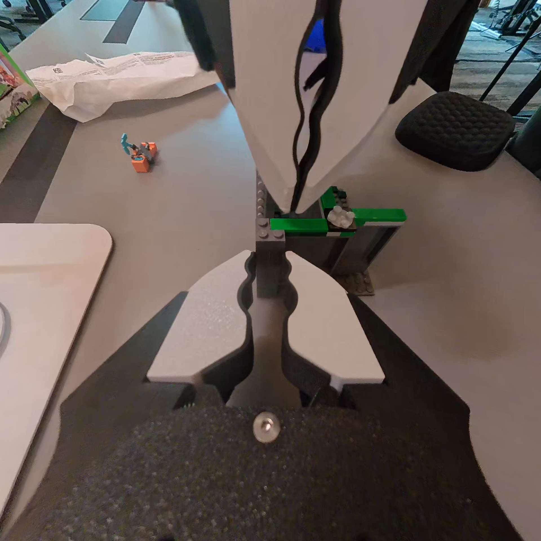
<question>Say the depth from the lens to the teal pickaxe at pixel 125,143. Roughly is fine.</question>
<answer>241 millimeters.</answer>
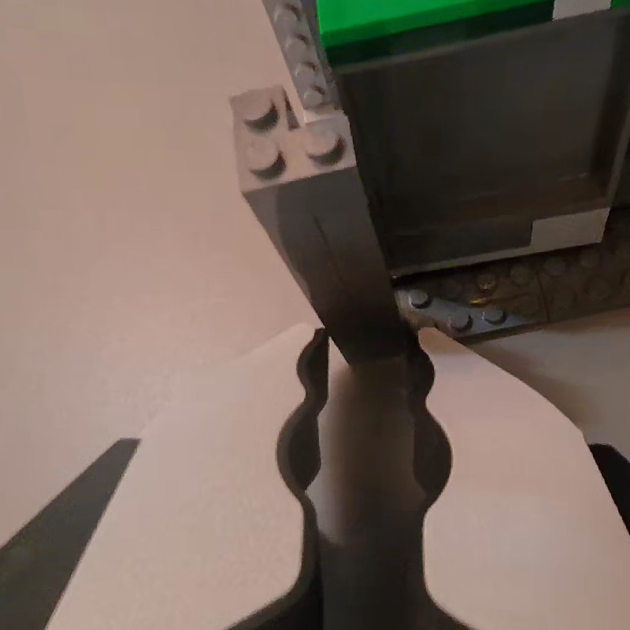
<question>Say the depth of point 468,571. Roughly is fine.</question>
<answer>70 millimeters.</answer>
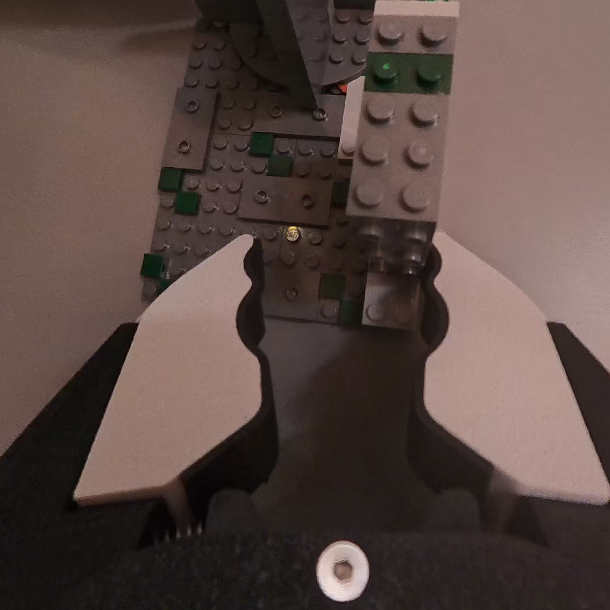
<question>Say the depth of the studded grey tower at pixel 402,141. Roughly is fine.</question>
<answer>76 millimeters.</answer>
